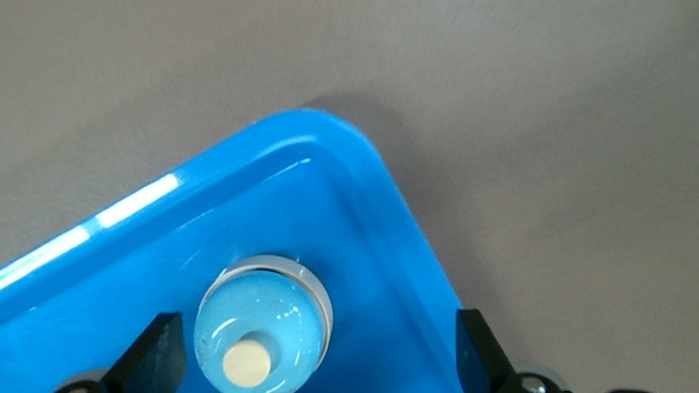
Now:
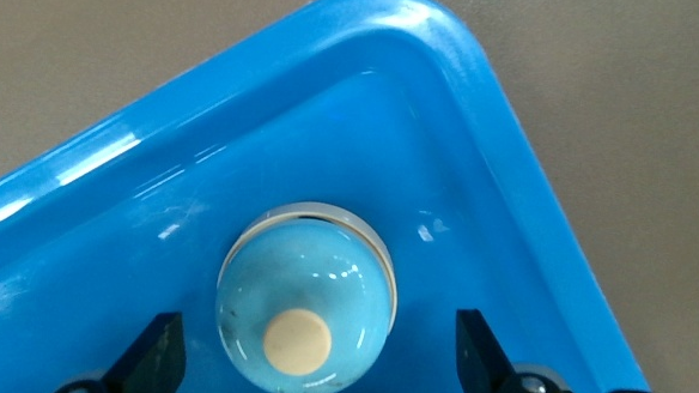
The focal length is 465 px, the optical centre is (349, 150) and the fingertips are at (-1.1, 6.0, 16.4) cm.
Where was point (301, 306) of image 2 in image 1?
[251, 337]
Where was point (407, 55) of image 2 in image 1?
[327, 155]
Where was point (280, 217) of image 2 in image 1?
[243, 268]
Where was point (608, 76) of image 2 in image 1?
[492, 158]
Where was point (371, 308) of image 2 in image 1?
[306, 336]
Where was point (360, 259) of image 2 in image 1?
[299, 301]
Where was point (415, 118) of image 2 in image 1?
[338, 195]
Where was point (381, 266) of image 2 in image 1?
[316, 305]
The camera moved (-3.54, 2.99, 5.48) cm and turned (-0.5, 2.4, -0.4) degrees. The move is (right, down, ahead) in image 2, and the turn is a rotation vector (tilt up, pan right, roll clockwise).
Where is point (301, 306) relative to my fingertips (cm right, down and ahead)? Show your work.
In image 1: (251, 337)
Lens distortion: small
Without the rotation = (251, 337) rotated by (0.5, -2.4, 0.4) degrees = (230, 333)
Disparity in x = 230 - 301 = -71 px
Pixels from centre = 230 - 349 = -119 px
Depth = (focal length × move right - pixels from centre × move ahead) / disparity = (465 × (-3.54) - (-119) × 5.48) / (-71) = (-1646.1 - (-652.12)) / (-71) = -993.98 / (-71) = 14.0 cm
Right of the camera = (x - centre x) × depth / focal length = (301 - 349) × 14.0 / 465 = -1.4 cm
Down from the camera = (y - centre y) × depth / focal length = (306 - 150) × 14.0 / 465 = 4.7 cm
From the fingertips = (right, down, depth) - fingertips = (-1.4, 4.7, 14.0) - (-1.1, 6.0, 16.4) = (-0.3, -1.3, -2.4) cm
Is that point where the fingertips would close? maybe
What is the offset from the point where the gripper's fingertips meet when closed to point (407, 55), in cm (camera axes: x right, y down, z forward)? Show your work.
In image 1: (327, 155)
Lens distortion: small
Without the rotation = (327, 155) rotated by (0.5, -2.4, 0.4) degrees = (307, 151)
Disparity in x = 307 - 407 = -100 px
Pixels from centre = 307 - 349 = -42 px
Depth = (focal length × move right - pixels from centre × move ahead) / disparity = (465 × (-3.54) - (-42) × 5.48) / (-100) = (-1646.1 - (-230.16)) / (-100) = -1415.94 / (-100) = 14.2 cm
Right of the camera = (x - centre x) × depth / focal length = (407 - 349) × 14.2 / 465 = 1.8 cm
Down from the camera = (y - centre y) × depth / focal length = (55 - 150) × 14.2 / 465 = -2.9 cm
From the fingertips = (right, down, depth) - fingertips = (1.8, -2.9, 14.2) - (-1.1, 6.0, 16.4) = (2.9, -8.9, -2.2) cm
Is that point where the fingertips would close? no
